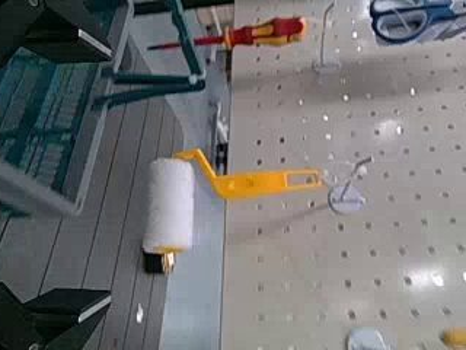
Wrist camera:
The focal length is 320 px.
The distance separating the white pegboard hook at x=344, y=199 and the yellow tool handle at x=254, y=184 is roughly 12.1 centimetres.
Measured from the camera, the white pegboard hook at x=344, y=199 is 34.9 centimetres away.
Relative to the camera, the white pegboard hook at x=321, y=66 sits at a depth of 44.2 centimetres.
